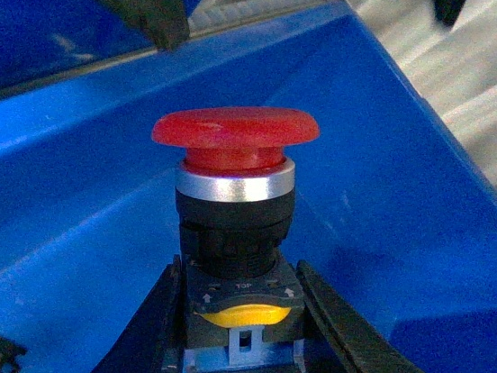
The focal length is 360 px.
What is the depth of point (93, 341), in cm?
26.3
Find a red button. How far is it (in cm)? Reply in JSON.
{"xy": [233, 140], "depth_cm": 7.3}
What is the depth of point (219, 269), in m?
0.083
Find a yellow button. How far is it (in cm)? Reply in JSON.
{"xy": [246, 314], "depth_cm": 7.6}
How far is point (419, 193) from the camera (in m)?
0.367
